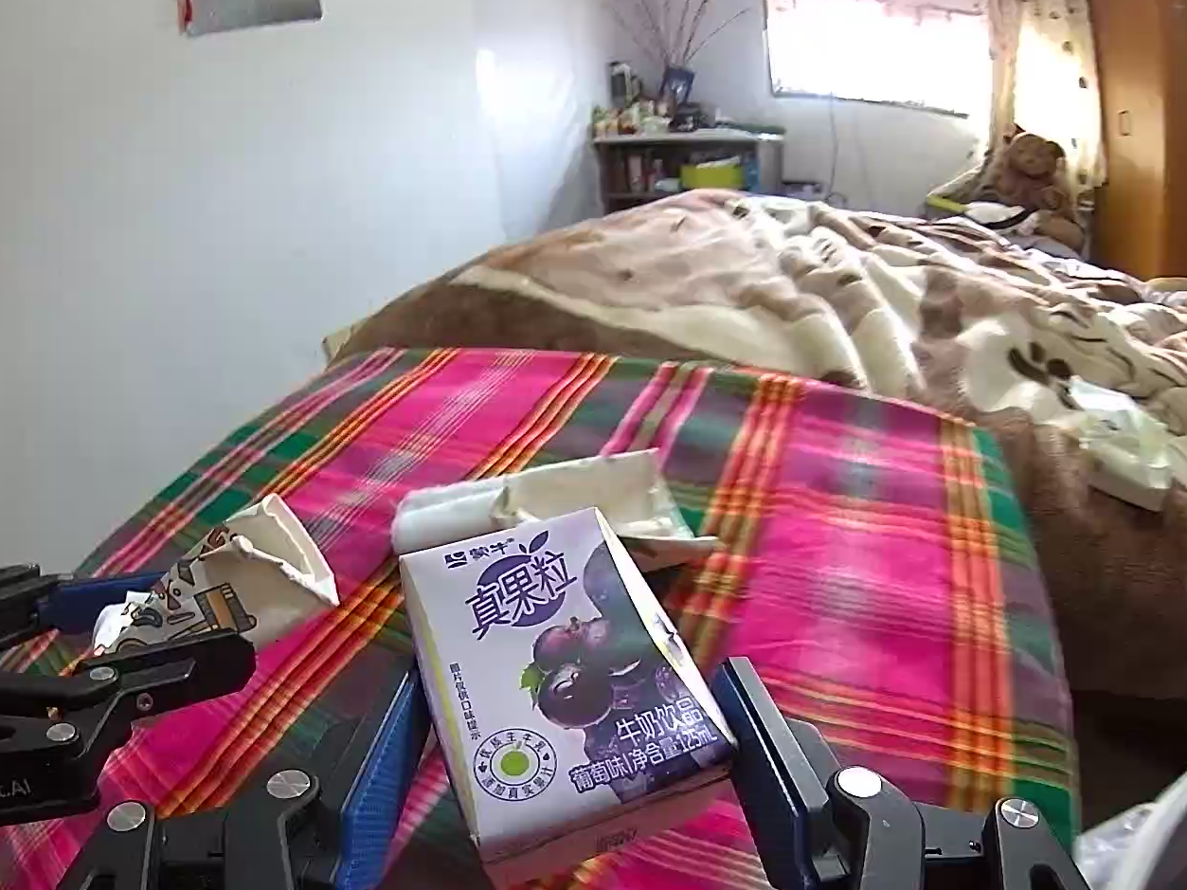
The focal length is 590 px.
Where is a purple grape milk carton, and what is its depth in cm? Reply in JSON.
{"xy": [581, 732], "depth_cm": 9.7}
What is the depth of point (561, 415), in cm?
38.7
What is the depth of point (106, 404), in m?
0.878
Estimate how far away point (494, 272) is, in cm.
73.6
